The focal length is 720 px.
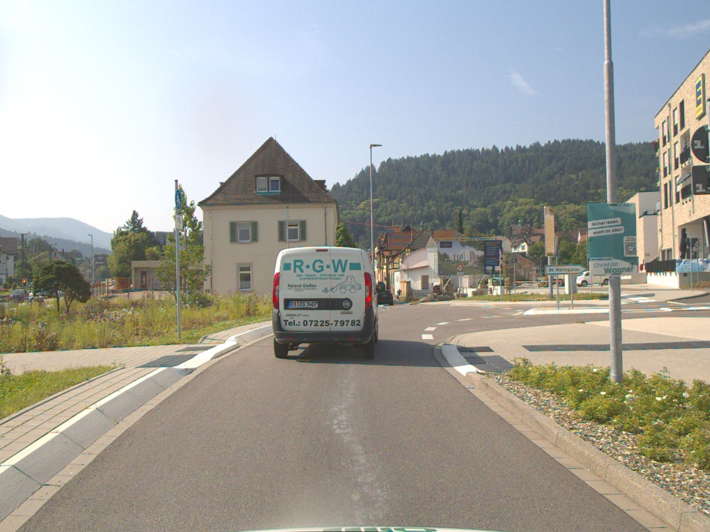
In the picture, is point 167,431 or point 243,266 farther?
point 243,266

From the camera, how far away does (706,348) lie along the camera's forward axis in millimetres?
12261

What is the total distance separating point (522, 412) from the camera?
24.3 ft

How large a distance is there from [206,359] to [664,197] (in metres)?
72.9

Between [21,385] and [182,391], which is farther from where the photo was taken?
[21,385]

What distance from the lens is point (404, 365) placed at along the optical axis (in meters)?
11.3

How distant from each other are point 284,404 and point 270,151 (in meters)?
59.0

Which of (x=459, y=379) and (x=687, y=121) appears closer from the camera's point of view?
(x=459, y=379)

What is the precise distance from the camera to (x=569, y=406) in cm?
749

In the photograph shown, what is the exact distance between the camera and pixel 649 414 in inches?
269

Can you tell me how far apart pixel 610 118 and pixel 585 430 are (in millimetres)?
4016

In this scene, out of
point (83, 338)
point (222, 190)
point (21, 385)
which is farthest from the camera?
point (222, 190)

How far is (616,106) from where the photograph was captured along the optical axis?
8651 millimetres

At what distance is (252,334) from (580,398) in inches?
394

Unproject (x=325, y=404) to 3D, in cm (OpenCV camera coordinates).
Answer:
(-33, 149, 813)

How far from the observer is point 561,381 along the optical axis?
822cm

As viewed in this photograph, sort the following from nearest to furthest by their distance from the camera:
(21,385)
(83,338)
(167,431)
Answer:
(167,431)
(21,385)
(83,338)

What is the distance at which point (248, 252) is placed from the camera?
62.0 meters

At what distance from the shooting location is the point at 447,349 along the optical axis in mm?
13347

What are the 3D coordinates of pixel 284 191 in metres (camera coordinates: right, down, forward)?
(-6.17, -6.24, 62.72)

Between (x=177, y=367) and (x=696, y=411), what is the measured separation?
22.8 feet

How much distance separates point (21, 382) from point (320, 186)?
5405cm

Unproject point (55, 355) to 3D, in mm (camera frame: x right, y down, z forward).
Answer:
(-5849, 1660, 13876)
